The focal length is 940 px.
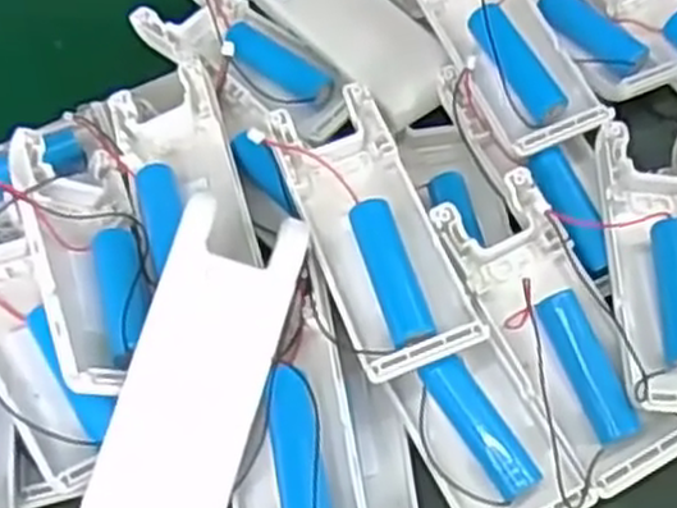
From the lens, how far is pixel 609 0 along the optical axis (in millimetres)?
392

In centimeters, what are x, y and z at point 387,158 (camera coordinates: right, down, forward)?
(1.7, -3.3, 32.2)

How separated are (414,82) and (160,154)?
99 millimetres

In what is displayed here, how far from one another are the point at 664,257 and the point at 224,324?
14.5 cm

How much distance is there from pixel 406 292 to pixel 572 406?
0.216 feet

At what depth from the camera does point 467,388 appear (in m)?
0.294

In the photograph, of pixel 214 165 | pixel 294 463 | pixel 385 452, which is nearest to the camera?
pixel 294 463

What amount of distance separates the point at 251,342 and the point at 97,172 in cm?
10.1

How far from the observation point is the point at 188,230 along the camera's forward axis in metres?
0.287

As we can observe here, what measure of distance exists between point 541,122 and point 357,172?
70mm

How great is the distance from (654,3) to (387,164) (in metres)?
0.158

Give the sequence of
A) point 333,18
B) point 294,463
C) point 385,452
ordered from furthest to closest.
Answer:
point 333,18
point 385,452
point 294,463

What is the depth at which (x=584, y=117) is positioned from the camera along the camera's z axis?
1.090 ft

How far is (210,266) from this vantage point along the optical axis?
286 millimetres

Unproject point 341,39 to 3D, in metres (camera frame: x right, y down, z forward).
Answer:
(0.001, -0.085, 0.373)

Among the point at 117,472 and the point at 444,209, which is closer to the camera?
the point at 117,472

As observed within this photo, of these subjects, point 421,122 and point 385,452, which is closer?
point 385,452

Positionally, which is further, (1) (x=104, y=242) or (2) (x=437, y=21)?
(2) (x=437, y=21)

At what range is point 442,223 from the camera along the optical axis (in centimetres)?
31.3

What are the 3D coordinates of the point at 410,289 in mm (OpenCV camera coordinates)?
(22, 11, 293)

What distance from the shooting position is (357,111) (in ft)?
1.089

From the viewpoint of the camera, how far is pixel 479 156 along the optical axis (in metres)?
0.348

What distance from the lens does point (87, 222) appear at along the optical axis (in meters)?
0.324
